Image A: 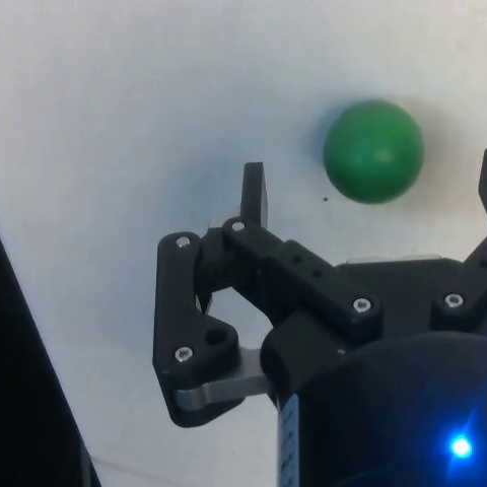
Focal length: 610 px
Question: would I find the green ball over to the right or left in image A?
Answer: right

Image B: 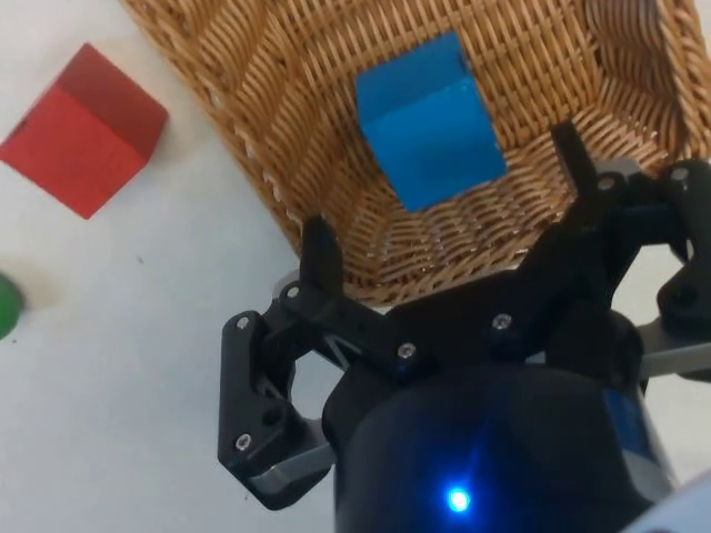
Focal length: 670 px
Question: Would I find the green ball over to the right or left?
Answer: left

